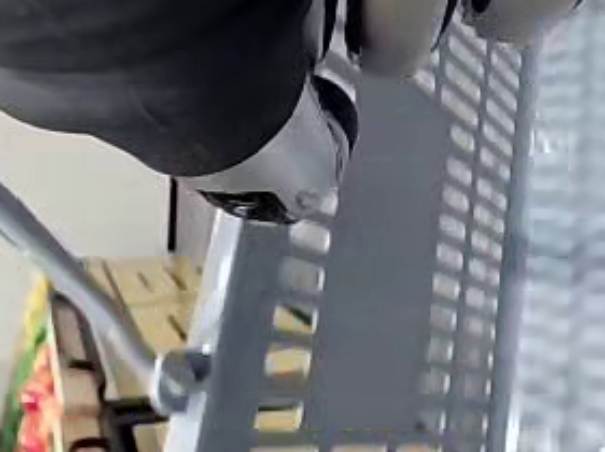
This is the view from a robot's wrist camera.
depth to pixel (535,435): 30.0 cm
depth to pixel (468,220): 30.2 cm
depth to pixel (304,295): 22.1 cm
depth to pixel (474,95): 28.9 cm
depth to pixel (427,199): 26.4 cm
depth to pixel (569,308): 29.8 cm
